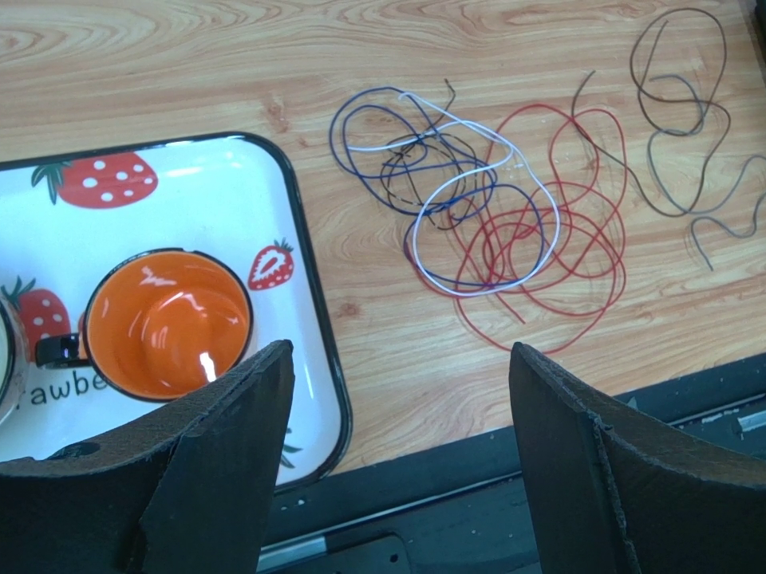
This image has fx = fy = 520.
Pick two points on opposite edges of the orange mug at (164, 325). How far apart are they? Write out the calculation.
Real span ≈ 8.8 cm
Endpoints: (107, 382), (226, 266)
Apparent span = √((226 - 107)² + (382 - 266)²) = 166 px
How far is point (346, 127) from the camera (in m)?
0.43
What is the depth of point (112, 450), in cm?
7.1
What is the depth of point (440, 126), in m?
0.45
